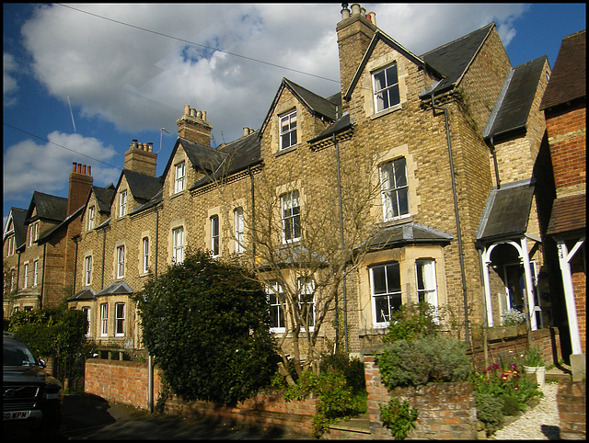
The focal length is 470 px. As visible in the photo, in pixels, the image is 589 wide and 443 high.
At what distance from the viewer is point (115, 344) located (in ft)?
81.5

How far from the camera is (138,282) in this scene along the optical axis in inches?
984

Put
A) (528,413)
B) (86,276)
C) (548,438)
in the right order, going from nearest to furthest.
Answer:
(548,438), (528,413), (86,276)

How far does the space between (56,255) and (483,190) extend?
29344mm

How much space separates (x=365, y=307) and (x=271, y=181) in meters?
6.25

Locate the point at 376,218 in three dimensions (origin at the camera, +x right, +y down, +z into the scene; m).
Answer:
(2.57, -0.10, 14.61)

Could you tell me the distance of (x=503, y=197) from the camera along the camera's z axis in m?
14.0

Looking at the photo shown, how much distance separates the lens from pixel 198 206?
21828mm

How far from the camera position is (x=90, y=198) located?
31500mm

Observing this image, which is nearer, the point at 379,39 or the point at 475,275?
the point at 475,275

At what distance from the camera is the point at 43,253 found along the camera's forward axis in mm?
32781

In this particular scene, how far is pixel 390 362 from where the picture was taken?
8.23 meters

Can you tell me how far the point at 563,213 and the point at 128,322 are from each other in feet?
68.4

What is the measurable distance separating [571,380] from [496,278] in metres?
3.62

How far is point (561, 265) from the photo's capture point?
1157cm

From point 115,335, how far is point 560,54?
77.9 feet

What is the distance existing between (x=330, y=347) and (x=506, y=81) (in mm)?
11593

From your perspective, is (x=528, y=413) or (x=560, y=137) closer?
(x=528, y=413)

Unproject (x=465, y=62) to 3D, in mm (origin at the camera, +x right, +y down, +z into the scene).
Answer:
(5414, -5035, 14844)

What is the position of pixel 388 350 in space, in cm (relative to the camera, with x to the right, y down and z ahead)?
(168, 231, 835)

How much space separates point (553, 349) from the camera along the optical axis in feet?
42.2

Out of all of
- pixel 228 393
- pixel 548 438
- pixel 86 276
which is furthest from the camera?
pixel 86 276

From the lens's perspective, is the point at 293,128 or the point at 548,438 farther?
the point at 293,128
